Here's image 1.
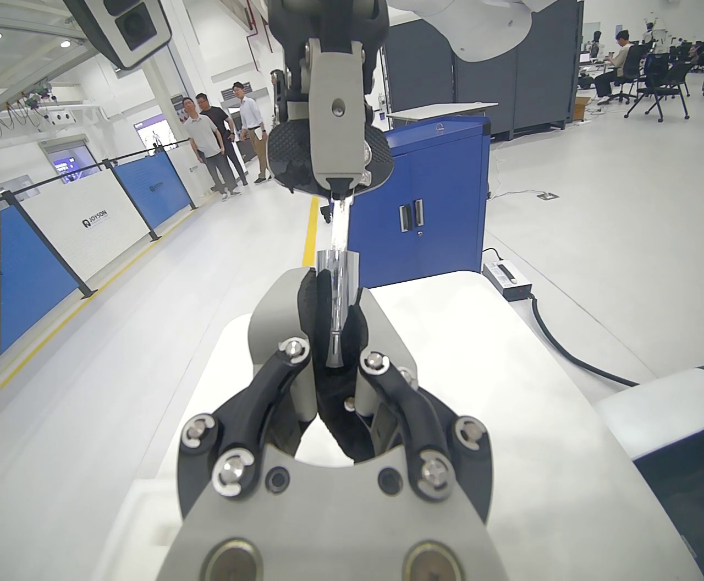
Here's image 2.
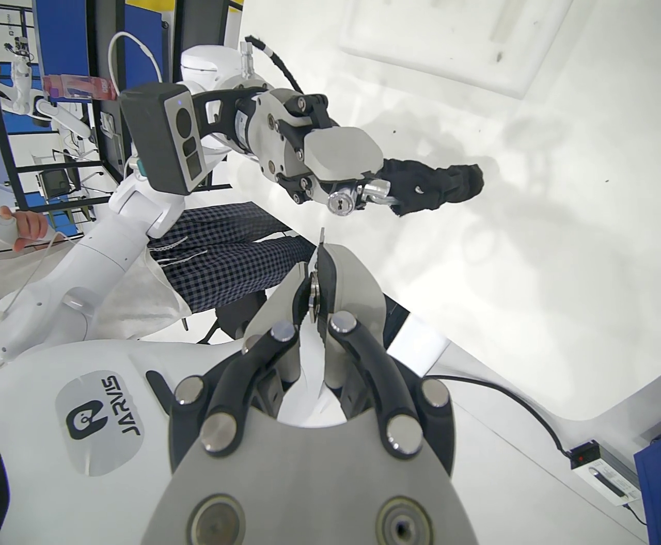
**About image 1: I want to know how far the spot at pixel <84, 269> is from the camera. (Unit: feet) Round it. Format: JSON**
{"answer_ft": 9}

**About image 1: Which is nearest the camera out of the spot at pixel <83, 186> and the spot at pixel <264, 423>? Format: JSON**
{"answer": "spot at pixel <264, 423>"}

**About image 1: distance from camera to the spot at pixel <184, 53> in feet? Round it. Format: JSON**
{"answer_ft": 13}

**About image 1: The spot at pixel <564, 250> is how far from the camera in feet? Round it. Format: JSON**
{"answer_ft": 5}

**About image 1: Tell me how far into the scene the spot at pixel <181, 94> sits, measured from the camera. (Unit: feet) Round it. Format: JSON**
{"answer_ft": 14}

